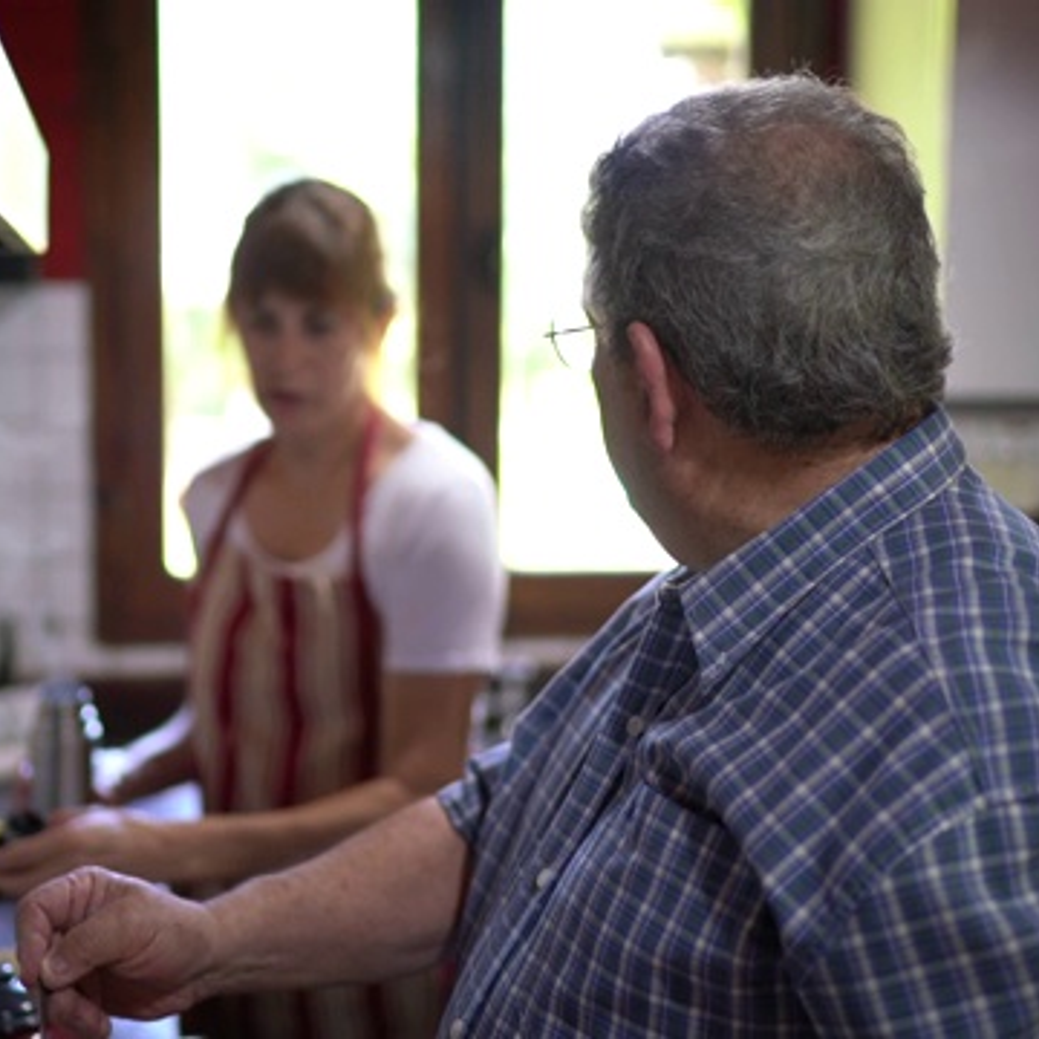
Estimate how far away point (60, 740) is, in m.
1.88
